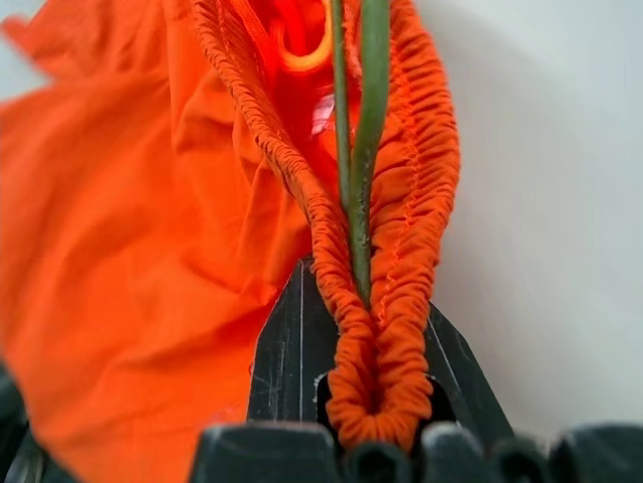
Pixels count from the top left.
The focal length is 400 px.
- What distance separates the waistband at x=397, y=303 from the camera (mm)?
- 65 millimetres, roughly.
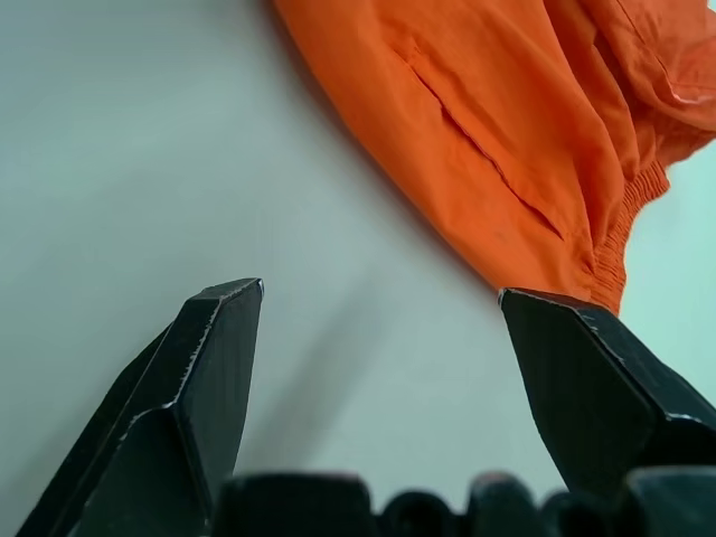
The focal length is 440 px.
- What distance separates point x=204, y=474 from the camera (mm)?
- 64 millimetres, roughly.
